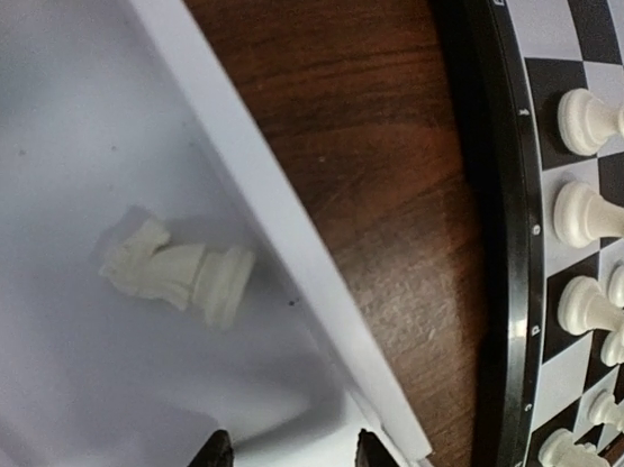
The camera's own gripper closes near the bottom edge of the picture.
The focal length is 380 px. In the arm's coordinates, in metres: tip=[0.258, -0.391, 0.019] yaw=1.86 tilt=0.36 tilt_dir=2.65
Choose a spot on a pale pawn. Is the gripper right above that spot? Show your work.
Pale pawn: pixel (589, 121)
Going straight down, the gripper lands at: (290, 437)
Gap right in the image ≈ 0.081 m
Gap up in the image ≈ 0.092 m
Image right, in the arm's axes = (cos(yaw), sin(yaw)) = (cos(1.86), sin(1.86)) = (-0.285, 0.958)
Image up, in the arm's axes = (-sin(yaw), cos(yaw)) = (-0.958, -0.285)
Move = gap right * image right + gap up * image up = 0.081 * (-0.285, 0.958) + 0.092 * (-0.958, -0.285) = (-0.111, 0.051) m
Target = tip + move = (0.258, -0.391) + (-0.111, 0.051) = (0.147, -0.340) m
Distance to move = sqrt((-0.111)^2 + 0.051^2) = 0.122 m
Lined up (within 0.02 m)? 0.122 >= 0.02, so no
